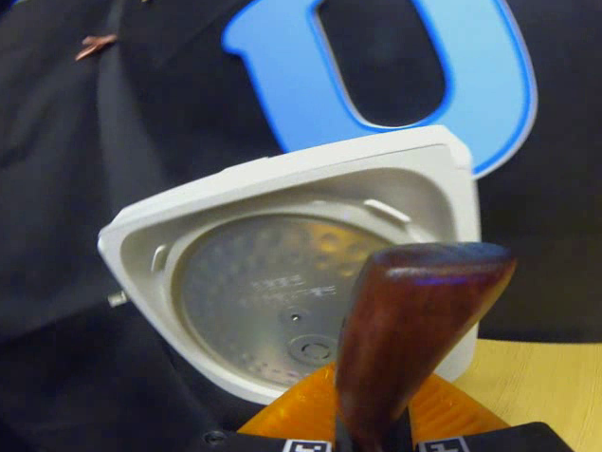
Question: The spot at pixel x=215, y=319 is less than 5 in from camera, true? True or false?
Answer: false

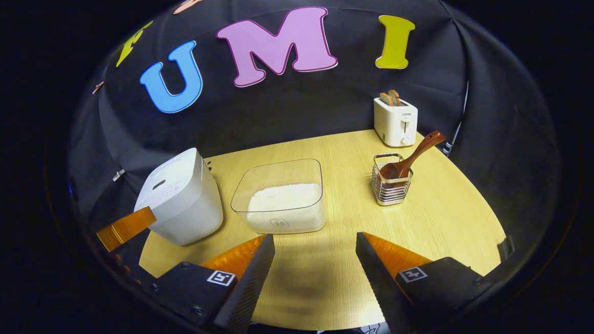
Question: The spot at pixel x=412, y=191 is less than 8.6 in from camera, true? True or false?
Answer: false

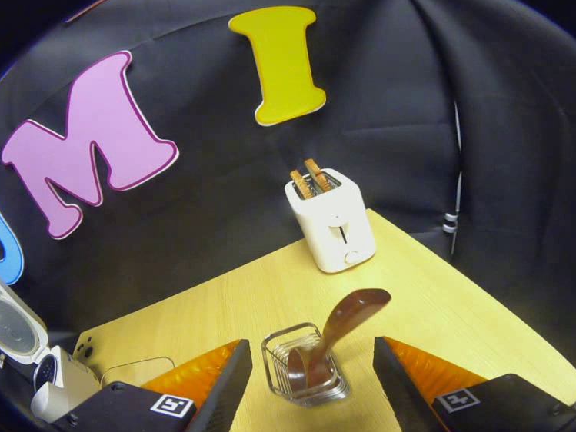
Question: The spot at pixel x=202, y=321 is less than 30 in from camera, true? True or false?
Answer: true

